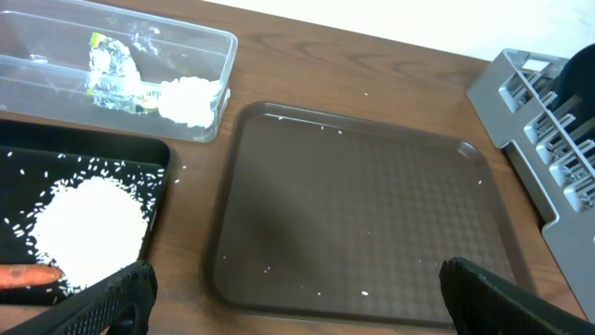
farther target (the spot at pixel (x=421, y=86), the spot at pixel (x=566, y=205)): The spot at pixel (x=421, y=86).
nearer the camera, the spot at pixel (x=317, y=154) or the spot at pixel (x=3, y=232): The spot at pixel (x=3, y=232).
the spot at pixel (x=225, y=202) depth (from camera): 37cm.
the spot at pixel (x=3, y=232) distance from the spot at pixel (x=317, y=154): 37cm.
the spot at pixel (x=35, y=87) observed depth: 35cm.
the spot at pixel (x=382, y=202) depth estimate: 42cm.
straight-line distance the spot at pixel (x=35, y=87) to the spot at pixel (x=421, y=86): 61cm.
